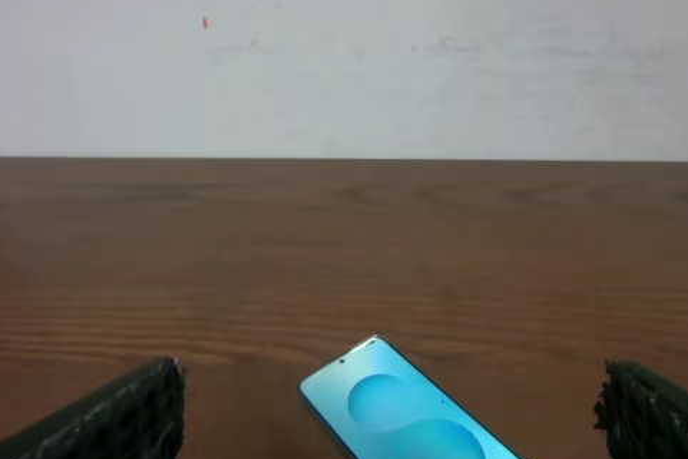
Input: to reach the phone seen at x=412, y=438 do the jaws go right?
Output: yes
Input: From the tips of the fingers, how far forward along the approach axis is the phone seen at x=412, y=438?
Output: 4.3in
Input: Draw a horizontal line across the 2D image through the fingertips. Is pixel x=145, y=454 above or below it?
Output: below
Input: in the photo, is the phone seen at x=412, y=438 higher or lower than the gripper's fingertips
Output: lower
